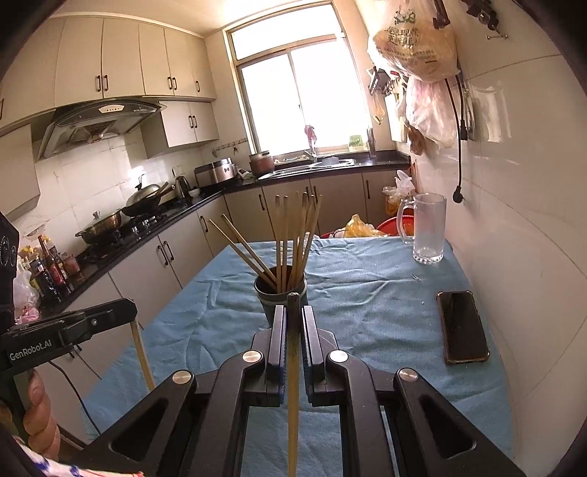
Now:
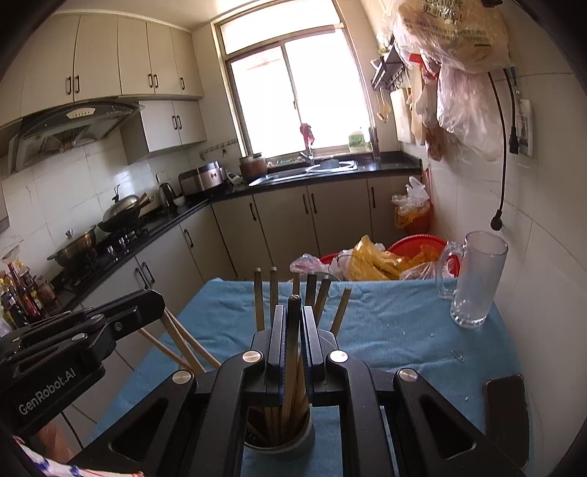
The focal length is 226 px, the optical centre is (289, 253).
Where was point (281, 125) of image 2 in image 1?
[288, 126]
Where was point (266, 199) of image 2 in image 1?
[273, 191]
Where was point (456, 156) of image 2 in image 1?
[432, 150]
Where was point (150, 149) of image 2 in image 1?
[170, 145]
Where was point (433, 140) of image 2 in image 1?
[415, 138]
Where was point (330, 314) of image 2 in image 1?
[322, 256]
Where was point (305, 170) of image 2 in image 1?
[309, 166]
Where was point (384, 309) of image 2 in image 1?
[362, 252]
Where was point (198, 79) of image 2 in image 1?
[211, 82]
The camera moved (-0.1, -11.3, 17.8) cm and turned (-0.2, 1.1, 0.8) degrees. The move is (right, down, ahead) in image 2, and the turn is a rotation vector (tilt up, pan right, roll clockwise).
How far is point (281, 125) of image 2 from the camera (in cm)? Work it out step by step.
In image 1: (288, 126)
Lens distortion: too large to triangulate
Estimated depth ≈ 175.6 cm
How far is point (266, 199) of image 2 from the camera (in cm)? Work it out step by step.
In image 1: (273, 191)
Lens distortion: small
With the camera's turn undone = (273, 191) rotated by (0.2, -1.1, -0.8) degrees = (268, 190)
Disparity in y = 190 − 199 = -9 px, too small to triangulate
Estimated depth ≈ 144.0 cm
